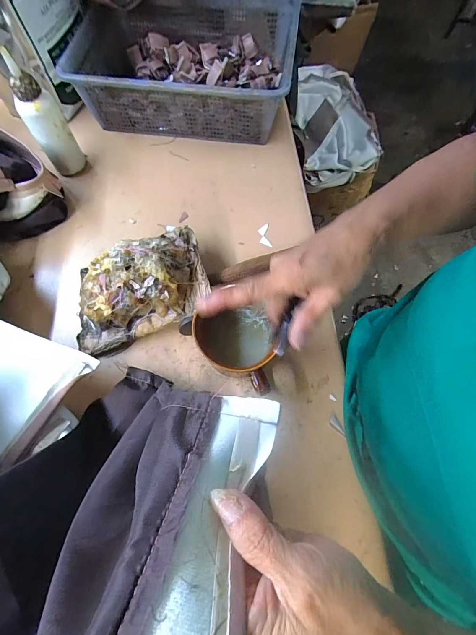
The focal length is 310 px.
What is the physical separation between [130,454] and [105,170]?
406 mm

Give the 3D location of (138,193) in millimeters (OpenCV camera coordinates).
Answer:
(-141, -175, 439)

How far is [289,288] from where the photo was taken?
0.753 feet

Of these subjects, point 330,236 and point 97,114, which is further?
point 97,114

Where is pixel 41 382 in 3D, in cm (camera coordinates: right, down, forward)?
(-18.1, 6.0, 28.1)

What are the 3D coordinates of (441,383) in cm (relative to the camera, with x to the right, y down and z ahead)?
(13.3, 4.3, 20.4)

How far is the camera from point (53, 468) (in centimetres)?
26.6

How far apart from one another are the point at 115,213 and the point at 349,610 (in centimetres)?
45.7

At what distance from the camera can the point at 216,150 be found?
47.2 centimetres

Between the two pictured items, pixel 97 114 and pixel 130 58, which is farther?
pixel 130 58

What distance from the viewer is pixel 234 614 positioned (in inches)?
5.10

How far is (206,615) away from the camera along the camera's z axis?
0.125 m

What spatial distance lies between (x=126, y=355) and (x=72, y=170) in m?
0.298

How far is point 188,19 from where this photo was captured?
1.615 feet

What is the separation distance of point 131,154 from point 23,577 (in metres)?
0.500

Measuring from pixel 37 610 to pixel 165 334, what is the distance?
0.795ft

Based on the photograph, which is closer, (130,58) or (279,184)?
(279,184)

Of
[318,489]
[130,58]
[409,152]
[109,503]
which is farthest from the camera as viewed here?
[409,152]

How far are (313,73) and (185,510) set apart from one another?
4.262 feet

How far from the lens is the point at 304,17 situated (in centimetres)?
126.3

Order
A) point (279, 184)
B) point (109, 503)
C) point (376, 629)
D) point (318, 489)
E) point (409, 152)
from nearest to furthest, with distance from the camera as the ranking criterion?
point (376, 629)
point (109, 503)
point (318, 489)
point (279, 184)
point (409, 152)

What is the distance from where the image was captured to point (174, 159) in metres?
0.461

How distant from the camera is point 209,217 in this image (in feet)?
1.402
